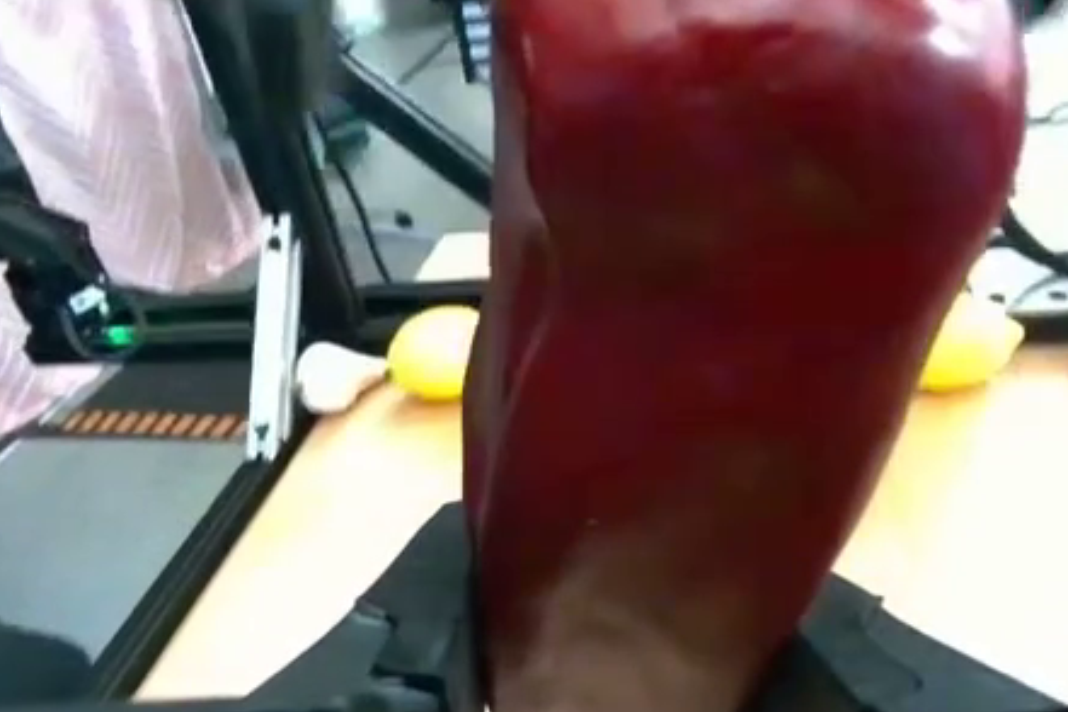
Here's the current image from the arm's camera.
Which side should I shove the white bulb from, left or right, so it slides out of the frame across the closer side edge?
right

Does the right side of the frame lie nearer to the white bulb than the left side does?
no

Sliding the glossy dark red elongated pepper seen at column 759, row 124 straight sideways out of the frame, which way is the shorter trip, right or left?
right

If the true camera distance of the glossy dark red elongated pepper seen at column 759, row 124 were mistakenly recorded as the distance of the white bulb, would the recorded value for the white bulb be too low or too high?
too low

If you number the objects in this photo along a horizontal line so that the glossy dark red elongated pepper seen at column 759, row 124 gets a larger number than the yellow lemon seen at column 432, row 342, do you start counting from the left or right?
left

